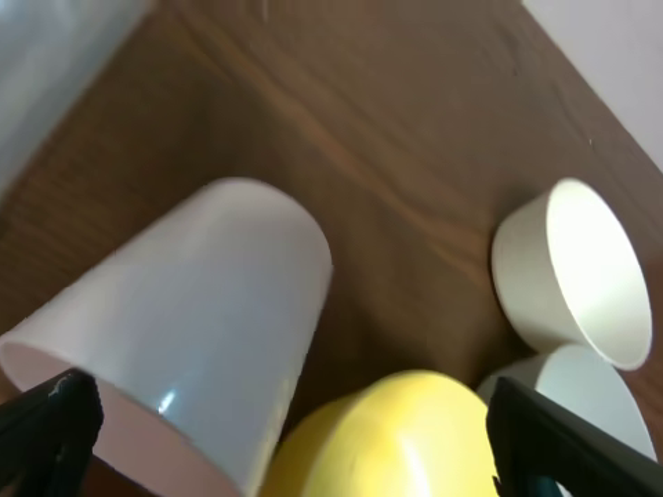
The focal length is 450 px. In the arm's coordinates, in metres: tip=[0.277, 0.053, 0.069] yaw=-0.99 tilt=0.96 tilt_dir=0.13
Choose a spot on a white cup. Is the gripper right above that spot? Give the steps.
White cup: pixel (600, 309)
Going straight down, the gripper lands at: (167, 420)
Error right in the picture ~ 0.293 m
Error up in the picture ~ 0.078 m
Picture right, in the arm's axes = (cos(yaw), sin(yaw)) = (cos(-0.99), sin(-0.99)) = (0.549, -0.836)
Picture up, in the arm's axes = (-sin(yaw), cos(yaw)) = (0.836, 0.549)
Move = error right * picture right + error up * picture up = 0.293 * (0.549, -0.836) + 0.078 * (0.836, 0.549) = (0.226, -0.202) m
Target = tip + move = (0.277, 0.053) + (0.226, -0.202) = (0.503, -0.149) m
Distance to move = sqrt(0.226**2 + (-0.202)**2) = 0.303 m
Lined up (within 0.02 m)? 0.303 >= 0.02, so no
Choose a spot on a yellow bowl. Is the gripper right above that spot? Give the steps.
Yellow bowl: pixel (394, 441)
Going straight down, the gripper lands at: (167, 420)
Error right in the picture ~ 0.106 m
Error up in the picture ~ -0.006 m
Picture right, in the arm's axes = (cos(yaw), sin(yaw)) = (cos(-0.99), sin(-0.99)) = (0.549, -0.836)
Picture up, in the arm's axes = (-sin(yaw), cos(yaw)) = (0.836, 0.549)
Move = error right * picture right + error up * picture up = 0.106 * (0.549, -0.836) + (-0.006) * (0.836, 0.549) = (0.053, -0.092) m
Target = tip + move = (0.277, 0.053) + (0.053, -0.092) = (0.330, -0.039) m
Distance to move = sqrt(0.053**2 + (-0.092)**2) = 0.106 m
Lined up (within 0.02 m)? 0.106 >= 0.02, so no
